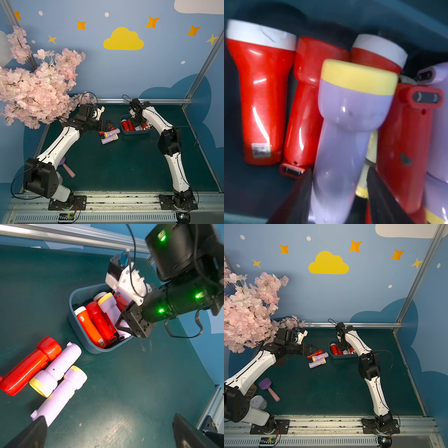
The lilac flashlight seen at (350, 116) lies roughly 5.2 cm from the fingertips.
